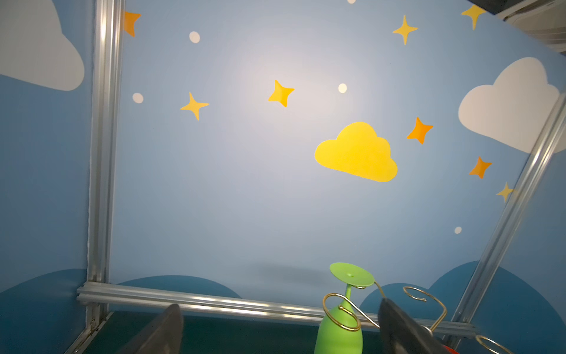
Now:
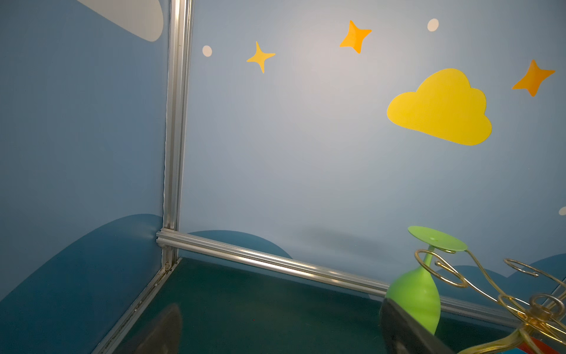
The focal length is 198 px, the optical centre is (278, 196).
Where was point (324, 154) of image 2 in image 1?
[263, 193]
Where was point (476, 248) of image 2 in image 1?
[401, 267]
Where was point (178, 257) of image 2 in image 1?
[109, 312]
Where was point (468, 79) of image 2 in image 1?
[374, 130]
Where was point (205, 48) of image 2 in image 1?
[136, 95]
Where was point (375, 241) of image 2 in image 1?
[317, 271]
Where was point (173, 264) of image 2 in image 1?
[101, 321]
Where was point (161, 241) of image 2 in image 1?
[83, 298]
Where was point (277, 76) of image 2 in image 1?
[212, 123]
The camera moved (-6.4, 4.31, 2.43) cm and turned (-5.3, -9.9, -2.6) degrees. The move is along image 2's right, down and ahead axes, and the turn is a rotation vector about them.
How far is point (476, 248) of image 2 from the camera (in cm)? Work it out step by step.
Same point in image 1: (401, 267)
Lens distortion: small, but non-square pixels can throw off triangulation
Depth ~ 57.5 cm
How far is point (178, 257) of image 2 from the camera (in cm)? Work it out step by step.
Same point in image 1: (109, 312)
Lens distortion: small, but non-square pixels can throw off triangulation
Depth ~ 59.0 cm
